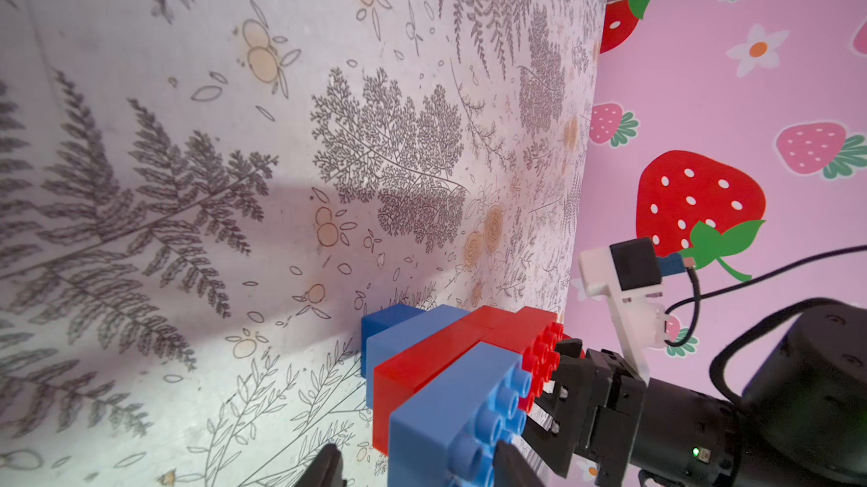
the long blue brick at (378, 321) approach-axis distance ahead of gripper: 2.8 inches
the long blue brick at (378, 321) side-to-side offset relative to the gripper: Left by 0.9 inches
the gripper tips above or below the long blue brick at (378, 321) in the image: Below
